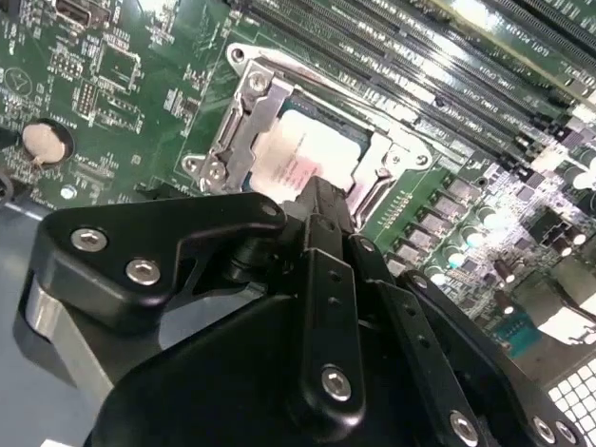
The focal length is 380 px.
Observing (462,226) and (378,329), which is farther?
(462,226)

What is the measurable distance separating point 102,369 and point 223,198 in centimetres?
5.5

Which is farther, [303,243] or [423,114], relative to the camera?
[423,114]

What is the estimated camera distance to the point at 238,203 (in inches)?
4.19

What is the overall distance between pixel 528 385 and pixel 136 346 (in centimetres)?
8.9

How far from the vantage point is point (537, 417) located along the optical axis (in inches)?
3.18

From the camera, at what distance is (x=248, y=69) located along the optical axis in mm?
163

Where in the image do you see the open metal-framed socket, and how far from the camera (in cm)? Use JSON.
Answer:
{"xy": [242, 118], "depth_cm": 17.2}

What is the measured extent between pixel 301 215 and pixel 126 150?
11.4 cm

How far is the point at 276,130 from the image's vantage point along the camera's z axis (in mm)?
172

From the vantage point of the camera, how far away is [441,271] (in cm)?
20.6

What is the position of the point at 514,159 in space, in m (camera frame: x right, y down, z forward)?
(0.098, -0.029, 0.168)

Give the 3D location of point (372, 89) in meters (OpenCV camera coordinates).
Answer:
(0.032, -0.058, 0.161)

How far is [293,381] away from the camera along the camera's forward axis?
0.207 feet

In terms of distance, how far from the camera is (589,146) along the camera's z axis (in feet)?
0.526

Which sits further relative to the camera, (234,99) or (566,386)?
(566,386)

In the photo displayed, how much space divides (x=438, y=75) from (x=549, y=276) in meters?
0.124

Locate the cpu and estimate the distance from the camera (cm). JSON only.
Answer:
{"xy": [295, 150], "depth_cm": 17.6}

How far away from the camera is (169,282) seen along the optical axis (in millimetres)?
71
